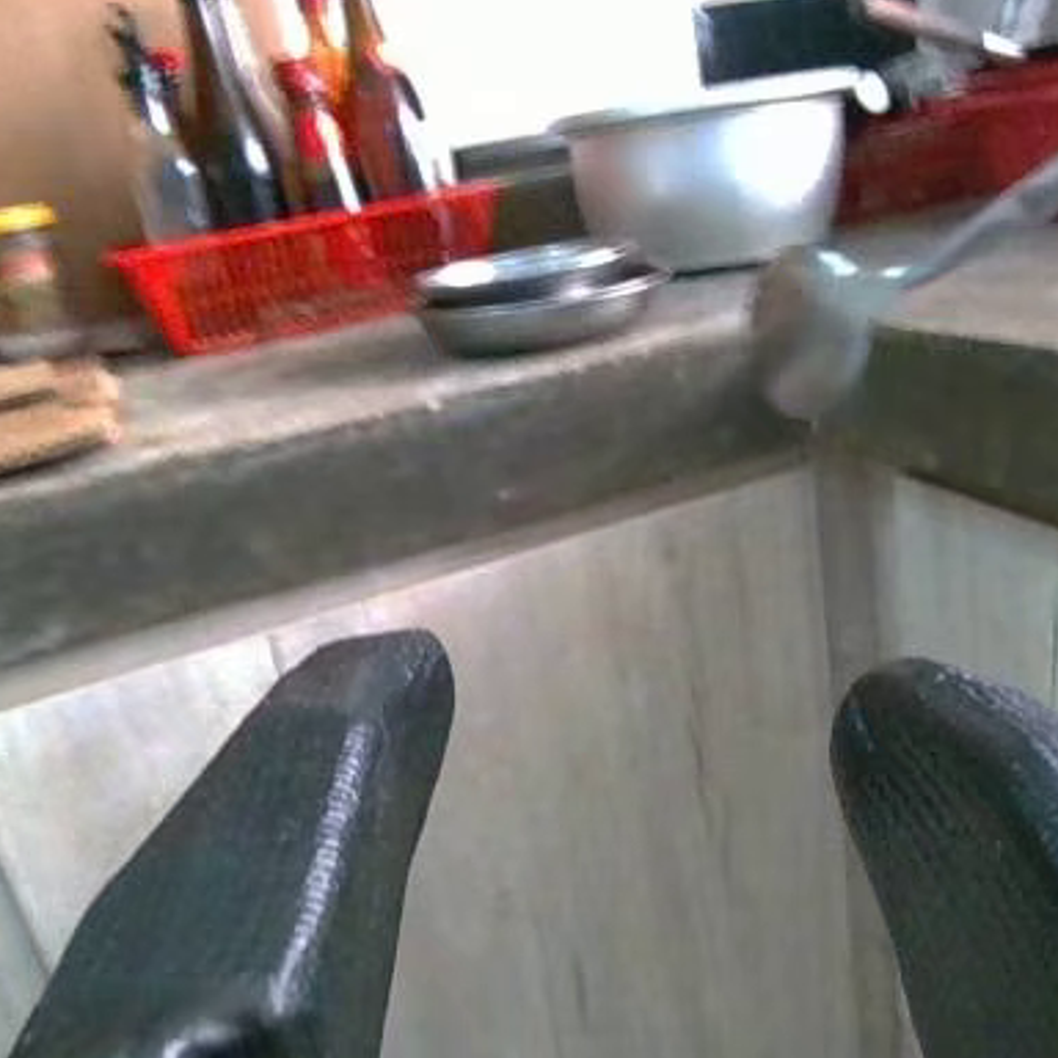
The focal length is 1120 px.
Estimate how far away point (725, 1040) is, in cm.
77.2
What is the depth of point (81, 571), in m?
0.52
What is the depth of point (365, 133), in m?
0.87
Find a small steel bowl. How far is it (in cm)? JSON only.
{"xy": [579, 315], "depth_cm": 61.6}
